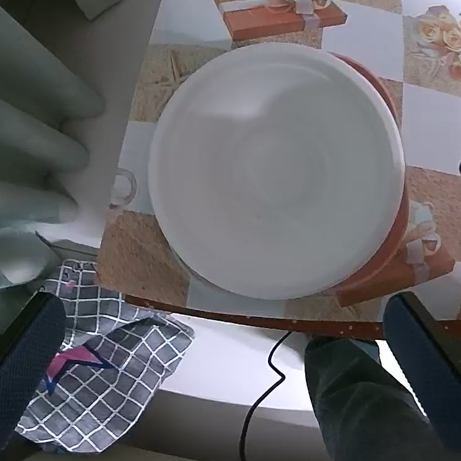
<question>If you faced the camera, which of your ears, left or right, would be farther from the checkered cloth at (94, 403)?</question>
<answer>left</answer>
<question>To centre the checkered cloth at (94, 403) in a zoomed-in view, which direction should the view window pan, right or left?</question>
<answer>left</answer>
